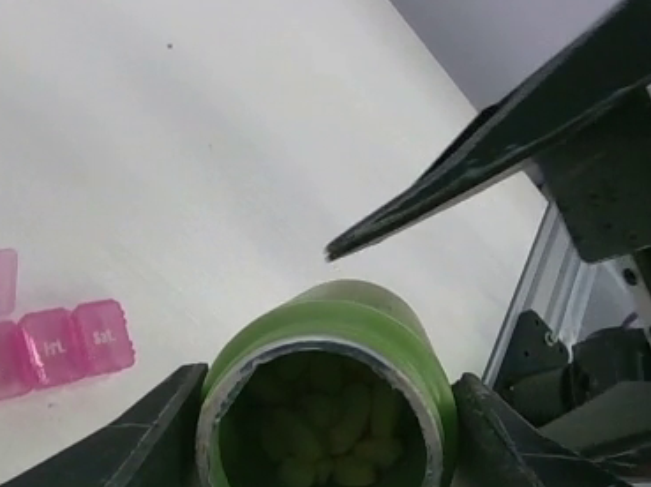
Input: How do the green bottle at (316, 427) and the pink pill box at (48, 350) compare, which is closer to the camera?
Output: The green bottle
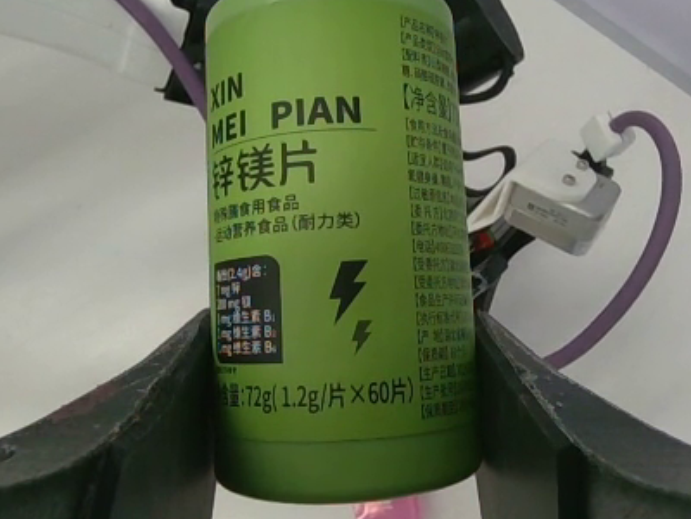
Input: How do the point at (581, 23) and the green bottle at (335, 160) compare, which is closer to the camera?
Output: The green bottle at (335, 160)
